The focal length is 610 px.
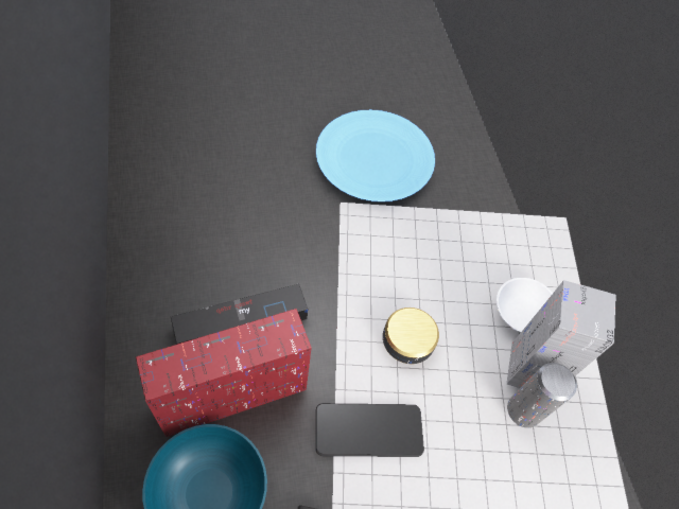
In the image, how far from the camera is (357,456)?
866mm

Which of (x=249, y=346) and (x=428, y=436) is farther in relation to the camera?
(x=428, y=436)

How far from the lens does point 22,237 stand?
24.04 inches

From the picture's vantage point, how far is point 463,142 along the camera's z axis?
1.208 m

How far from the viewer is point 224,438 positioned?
836 mm

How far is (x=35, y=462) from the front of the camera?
57.7 cm

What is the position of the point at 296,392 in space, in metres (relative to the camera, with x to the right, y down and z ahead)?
(-0.064, 0.207, 0.908)

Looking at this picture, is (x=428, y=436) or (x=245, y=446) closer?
(x=245, y=446)

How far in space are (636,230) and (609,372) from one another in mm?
606

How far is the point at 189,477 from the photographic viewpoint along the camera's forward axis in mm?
829

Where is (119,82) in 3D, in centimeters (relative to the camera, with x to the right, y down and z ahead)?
(-44.2, -34.6, 121.4)

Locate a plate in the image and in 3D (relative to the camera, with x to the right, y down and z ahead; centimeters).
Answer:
(375,155), at (6.8, -18.9, 116.4)

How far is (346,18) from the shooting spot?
1379 millimetres

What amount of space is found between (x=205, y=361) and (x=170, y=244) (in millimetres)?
332

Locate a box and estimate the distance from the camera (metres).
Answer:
(238,313), 0.929 metres

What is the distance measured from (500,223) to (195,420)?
2.063 ft

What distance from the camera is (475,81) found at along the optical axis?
2.614 m

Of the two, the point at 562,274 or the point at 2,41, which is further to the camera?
the point at 562,274

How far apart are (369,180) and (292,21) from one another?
474 mm

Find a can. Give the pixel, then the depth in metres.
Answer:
[542, 395], 0.811 metres
